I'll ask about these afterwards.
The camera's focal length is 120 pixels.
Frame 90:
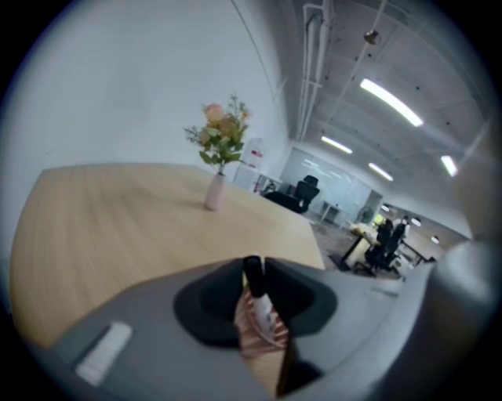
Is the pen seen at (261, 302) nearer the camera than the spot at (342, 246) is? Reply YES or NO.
YES

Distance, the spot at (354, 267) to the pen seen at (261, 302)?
The actual distance between the spot at (354, 267) and the pen seen at (261, 302) is close to 2.97 m.

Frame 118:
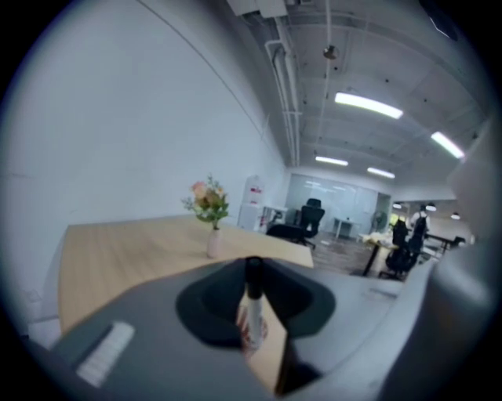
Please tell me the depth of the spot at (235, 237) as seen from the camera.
In this image, the depth of the spot at (235, 237) is roughly 0.71 m.

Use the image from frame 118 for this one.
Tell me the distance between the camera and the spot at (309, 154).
The depth of the spot at (309, 154) is 4.85 m.

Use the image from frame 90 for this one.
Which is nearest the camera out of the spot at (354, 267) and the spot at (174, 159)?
Of the spot at (174, 159) and the spot at (354, 267), the one nearer the lens is the spot at (174, 159).

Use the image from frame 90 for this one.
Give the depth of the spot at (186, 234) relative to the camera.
From the lens, the spot at (186, 234) is about 0.24 m away.

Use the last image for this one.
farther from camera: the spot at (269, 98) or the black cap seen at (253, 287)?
Of the spot at (269, 98) and the black cap seen at (253, 287), the more remote from the camera is the spot at (269, 98).

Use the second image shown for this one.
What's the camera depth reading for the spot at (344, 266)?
The camera sees the spot at (344, 266) at a depth of 1.87 m.

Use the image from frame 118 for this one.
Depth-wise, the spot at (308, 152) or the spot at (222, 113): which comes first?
Looking at the spot at (308, 152) and the spot at (222, 113), what sits nearer the lens is the spot at (222, 113).

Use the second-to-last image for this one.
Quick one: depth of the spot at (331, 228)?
Seen from the camera, the spot at (331, 228) lies at a depth of 3.86 m.

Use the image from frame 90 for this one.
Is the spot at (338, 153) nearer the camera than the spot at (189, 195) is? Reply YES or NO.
NO

